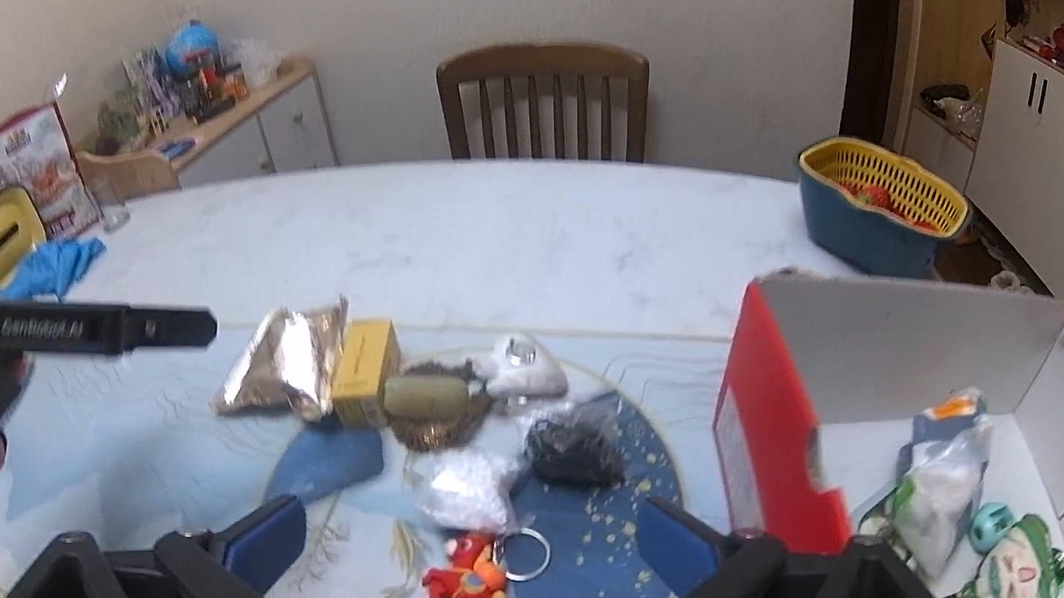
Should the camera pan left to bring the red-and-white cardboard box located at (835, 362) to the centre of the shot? no
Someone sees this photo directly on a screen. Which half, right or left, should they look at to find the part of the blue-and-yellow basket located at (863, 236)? right
